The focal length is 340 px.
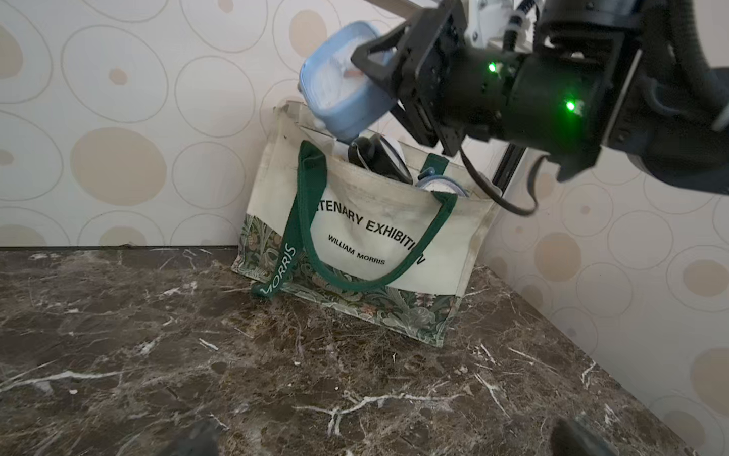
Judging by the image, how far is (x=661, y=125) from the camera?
0.170 meters

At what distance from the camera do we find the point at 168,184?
20.85 inches

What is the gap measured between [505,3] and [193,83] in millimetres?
402

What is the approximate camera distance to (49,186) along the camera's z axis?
0.464 meters

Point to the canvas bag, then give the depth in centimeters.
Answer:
(376, 237), 41.8 centimeters

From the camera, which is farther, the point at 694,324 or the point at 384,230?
the point at 694,324

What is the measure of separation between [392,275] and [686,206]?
1.792 ft

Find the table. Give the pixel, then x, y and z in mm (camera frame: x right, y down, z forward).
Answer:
(113, 364), at (-252, 130, 349)

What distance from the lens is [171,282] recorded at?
46.9 centimetres

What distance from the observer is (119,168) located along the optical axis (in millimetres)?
491

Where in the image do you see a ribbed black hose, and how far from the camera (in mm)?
(687,7), 166 mm

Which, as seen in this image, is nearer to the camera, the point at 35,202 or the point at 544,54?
the point at 544,54

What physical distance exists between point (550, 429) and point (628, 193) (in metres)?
0.454

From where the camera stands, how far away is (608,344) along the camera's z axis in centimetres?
64.4

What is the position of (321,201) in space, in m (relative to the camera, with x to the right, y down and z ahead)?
(-0.052, -0.029, 0.424)

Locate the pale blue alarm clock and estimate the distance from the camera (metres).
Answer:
(334, 84), 0.297 metres

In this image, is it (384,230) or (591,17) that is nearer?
(591,17)

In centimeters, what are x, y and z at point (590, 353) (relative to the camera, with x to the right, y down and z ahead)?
(47.5, 24.6, 67.0)

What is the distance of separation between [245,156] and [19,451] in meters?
0.404

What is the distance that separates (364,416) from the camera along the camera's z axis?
0.375 meters

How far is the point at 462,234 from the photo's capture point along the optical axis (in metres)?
0.430
